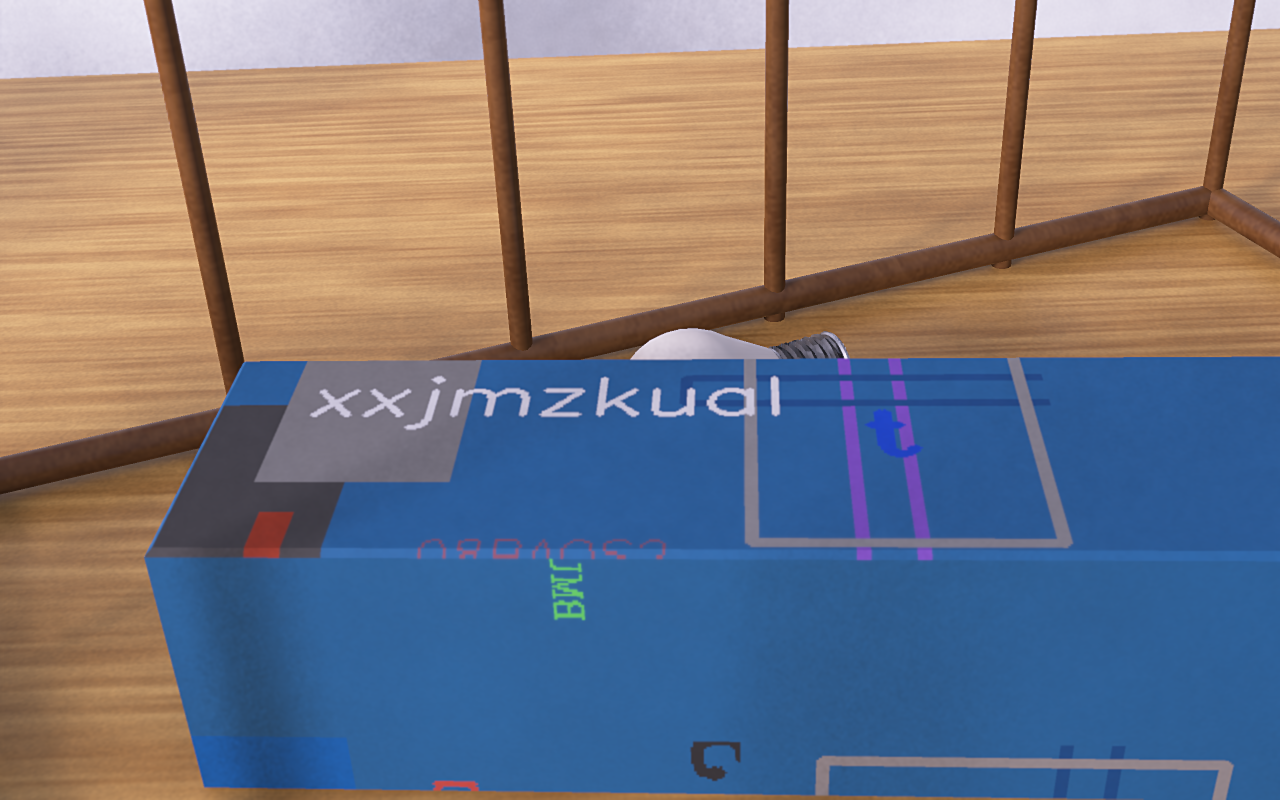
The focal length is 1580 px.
* **depth at the spot at <908, 789> (m):** 0.196
* **the spot at <644, 501> depth estimate (m):** 0.187
* **distance camera to the spot at <476, 670> (m):** 0.189
* **the spot at <944, 185> distance from viewpoint (m):** 0.348
* **the spot at <215, 176> farther than the spot at <791, 436> by (m):** 0.170
* **distance the spot at <215, 176> to the spot at <791, 436> (m):** 0.214
